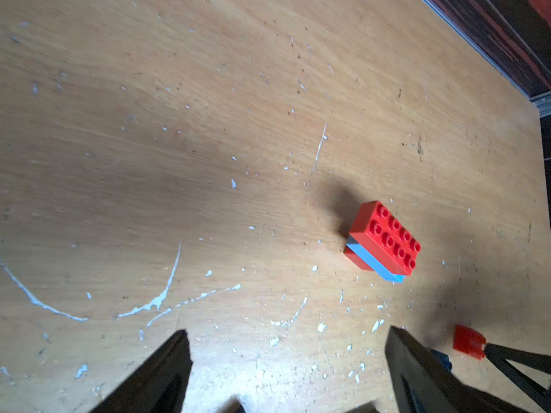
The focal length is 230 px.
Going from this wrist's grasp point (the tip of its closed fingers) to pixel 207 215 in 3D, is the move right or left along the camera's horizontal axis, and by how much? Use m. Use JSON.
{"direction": "left", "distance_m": 0.059}

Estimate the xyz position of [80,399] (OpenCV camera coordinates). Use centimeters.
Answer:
(-11.9, 11.1, 14.6)

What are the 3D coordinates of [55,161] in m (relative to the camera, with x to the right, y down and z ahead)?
(-0.140, -0.027, 0.154)

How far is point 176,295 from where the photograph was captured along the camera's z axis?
17.4 centimetres

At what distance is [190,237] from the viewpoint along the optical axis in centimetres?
18.3

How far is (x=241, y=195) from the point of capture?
20.4cm

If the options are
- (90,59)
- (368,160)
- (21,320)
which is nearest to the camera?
(21,320)

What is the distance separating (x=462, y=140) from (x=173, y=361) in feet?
1.600

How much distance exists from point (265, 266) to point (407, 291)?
0.643ft

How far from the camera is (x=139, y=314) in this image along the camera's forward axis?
16.3cm

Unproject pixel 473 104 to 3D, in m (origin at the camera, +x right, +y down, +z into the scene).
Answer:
(0.368, -0.176, 0.416)

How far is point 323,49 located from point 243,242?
22.5 cm

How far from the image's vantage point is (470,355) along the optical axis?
295 millimetres

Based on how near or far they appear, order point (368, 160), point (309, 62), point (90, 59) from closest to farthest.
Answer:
point (90, 59) < point (309, 62) < point (368, 160)

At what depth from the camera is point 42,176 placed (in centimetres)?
15.0

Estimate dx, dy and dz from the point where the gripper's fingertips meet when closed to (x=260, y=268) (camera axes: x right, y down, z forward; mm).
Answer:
(-17, 0, 109)

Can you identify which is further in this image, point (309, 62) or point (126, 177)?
point (309, 62)

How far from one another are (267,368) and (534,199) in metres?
0.677

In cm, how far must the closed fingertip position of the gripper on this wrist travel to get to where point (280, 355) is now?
13.0

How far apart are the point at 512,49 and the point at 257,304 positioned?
685 millimetres

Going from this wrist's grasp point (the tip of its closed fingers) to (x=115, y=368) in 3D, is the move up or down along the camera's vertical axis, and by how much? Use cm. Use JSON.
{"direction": "down", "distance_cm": 4.8}

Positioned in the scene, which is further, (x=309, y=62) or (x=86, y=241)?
(x=309, y=62)

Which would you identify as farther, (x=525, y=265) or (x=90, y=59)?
(x=525, y=265)

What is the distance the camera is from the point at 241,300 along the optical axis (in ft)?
0.635

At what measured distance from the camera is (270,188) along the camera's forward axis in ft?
0.711

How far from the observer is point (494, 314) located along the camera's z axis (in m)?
0.363
